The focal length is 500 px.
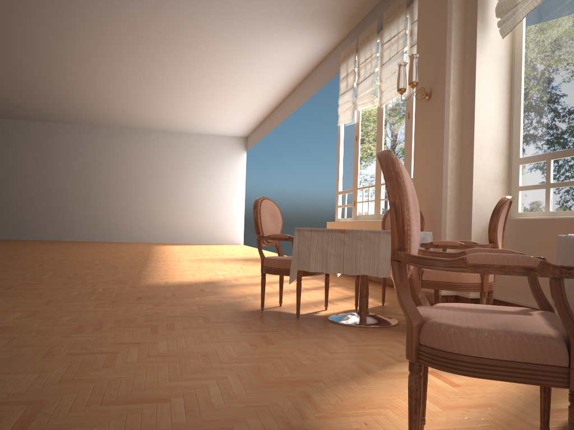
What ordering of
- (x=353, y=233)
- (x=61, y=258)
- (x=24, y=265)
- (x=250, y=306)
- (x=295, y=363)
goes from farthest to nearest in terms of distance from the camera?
(x=61, y=258) > (x=24, y=265) > (x=250, y=306) > (x=353, y=233) > (x=295, y=363)

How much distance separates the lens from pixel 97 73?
11.1m

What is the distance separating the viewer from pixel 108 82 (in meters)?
11.8

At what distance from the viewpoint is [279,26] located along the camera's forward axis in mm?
8187

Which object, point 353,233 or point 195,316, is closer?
point 353,233

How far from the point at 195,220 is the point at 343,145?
35.2ft

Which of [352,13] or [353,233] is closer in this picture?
[353,233]

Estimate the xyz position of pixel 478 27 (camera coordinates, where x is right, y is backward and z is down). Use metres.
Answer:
(1.61, -4.17, -1.63)

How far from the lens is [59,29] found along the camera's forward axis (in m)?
8.66

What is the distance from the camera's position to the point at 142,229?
690 inches

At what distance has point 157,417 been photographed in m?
1.72

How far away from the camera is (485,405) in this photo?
1.95 meters

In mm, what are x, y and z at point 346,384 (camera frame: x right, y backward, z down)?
(257, -2161, 711)

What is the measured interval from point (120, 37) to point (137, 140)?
8.90 metres

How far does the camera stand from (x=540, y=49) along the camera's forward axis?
394 cm

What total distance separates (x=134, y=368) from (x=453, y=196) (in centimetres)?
308

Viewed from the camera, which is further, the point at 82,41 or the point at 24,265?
the point at 82,41

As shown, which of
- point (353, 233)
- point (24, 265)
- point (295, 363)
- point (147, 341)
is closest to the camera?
point (295, 363)

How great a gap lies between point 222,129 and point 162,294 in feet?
42.8

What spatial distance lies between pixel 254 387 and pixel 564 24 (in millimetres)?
3501

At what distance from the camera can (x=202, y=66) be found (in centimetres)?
1039

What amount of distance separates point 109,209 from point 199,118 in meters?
4.77

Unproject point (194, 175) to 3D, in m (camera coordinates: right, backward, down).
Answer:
(-3.34, -17.98, -1.65)
